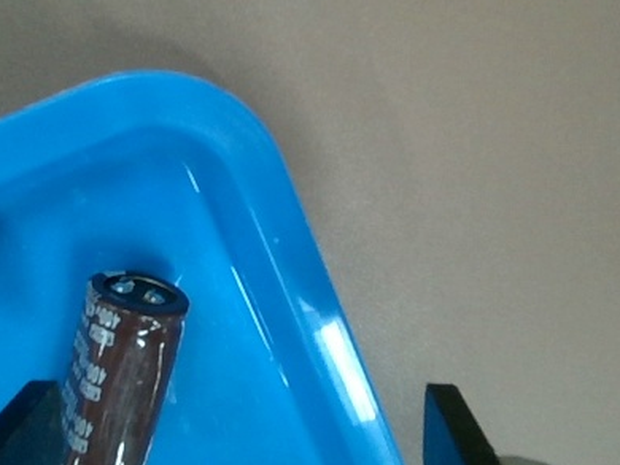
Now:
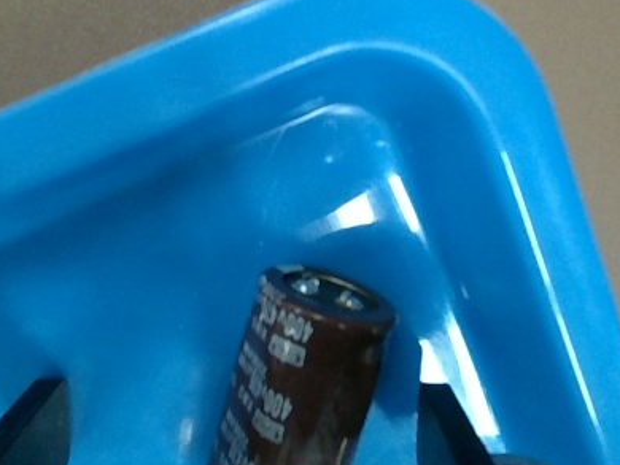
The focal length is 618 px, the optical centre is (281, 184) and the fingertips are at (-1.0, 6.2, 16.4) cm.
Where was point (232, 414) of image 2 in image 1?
[69, 382]
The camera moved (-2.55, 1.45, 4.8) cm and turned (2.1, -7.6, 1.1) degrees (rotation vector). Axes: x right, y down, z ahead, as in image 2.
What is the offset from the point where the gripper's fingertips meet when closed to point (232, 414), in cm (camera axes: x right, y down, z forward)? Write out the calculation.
In image 1: (69, 382)
Lens distortion: small
Corrected for the turn = (69, 382) rotated by (-2.1, 7.6, -1.1) degrees = (159, 403)
Disparity in x = 159 − 232 = -73 px
Pixels from centre = 159 − 281 = -122 px
Depth = (focal length × move right − pixels from centre × move ahead) ÷ disparity = (618 × (-2.55) − (-122) × 4.8) ÷ (-73) = (-1575.9 − (-585.6)) ÷ (-73) = -990.3 ÷ (-73) = 13.6 cm
Right of the camera = (x − centre x) × depth ÷ focal length = (232 − 281) × 13.6 ÷ 618 = -1.1 cm
Down from the camera = (y − centre y) × depth ÷ focal length = (414 − 184) × 13.6 ÷ 618 = 5.1 cm
Offset = (right, down, depth) − fingertips = (-1.1, 5.1, 13.6) − (-1.0, 6.2, 16.4) = (-0.1, -1.1, -2.8) cm
If I closed now, would that point be between the fingertips? maybe
